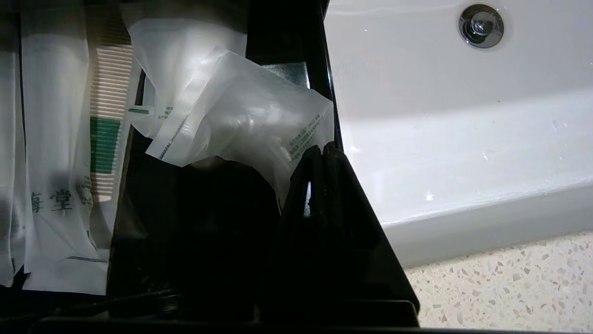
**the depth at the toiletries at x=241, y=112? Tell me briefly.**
Maybe 14.6 centimeters.

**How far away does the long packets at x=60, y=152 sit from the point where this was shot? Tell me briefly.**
Its depth is about 13.5 centimeters.

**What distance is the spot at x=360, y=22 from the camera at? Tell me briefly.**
Approximately 35.3 centimeters.

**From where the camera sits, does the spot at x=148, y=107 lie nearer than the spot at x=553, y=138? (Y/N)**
Y

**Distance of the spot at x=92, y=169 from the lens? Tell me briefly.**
I'd estimate 15.4 centimeters.

